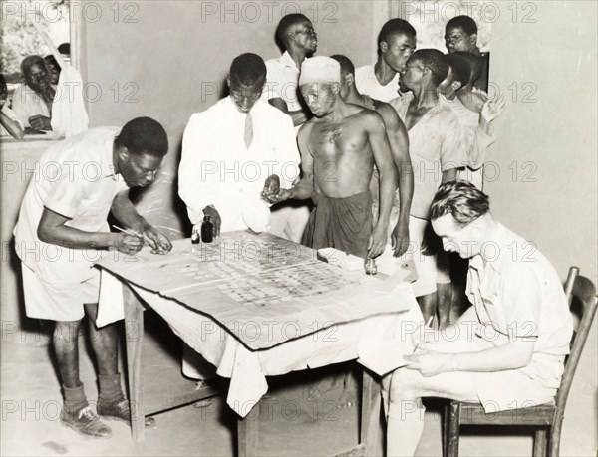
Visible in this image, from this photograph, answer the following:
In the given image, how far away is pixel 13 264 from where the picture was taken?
586 centimetres

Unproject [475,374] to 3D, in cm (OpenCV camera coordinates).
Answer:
(80, 67, 332)

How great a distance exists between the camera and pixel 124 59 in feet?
19.1

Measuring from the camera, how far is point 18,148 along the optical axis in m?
5.61

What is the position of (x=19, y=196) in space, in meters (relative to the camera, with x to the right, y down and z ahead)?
(-2.18, -0.25, 5.70)

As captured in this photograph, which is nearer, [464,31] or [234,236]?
[234,236]

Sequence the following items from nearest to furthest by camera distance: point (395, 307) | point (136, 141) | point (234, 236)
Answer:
point (395, 307)
point (136, 141)
point (234, 236)

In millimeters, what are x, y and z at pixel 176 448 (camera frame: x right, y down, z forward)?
(-722, 1303, 4316)

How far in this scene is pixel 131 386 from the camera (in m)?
4.23

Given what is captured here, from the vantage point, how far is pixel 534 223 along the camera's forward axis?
16.6 feet

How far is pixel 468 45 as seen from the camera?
6523 millimetres

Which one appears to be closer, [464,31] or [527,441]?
[527,441]

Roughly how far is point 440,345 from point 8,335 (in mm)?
3883

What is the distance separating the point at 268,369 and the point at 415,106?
9.94ft

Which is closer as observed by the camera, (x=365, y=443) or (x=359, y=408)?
(x=365, y=443)

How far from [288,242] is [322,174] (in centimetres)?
69

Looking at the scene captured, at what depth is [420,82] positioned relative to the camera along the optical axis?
546 centimetres

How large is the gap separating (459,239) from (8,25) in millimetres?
3934

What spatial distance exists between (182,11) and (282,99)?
3.82ft

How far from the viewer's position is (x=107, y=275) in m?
3.97

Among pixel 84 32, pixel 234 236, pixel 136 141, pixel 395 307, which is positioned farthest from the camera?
pixel 84 32

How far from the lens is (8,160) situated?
5609 mm

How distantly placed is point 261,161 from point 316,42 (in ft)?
6.30
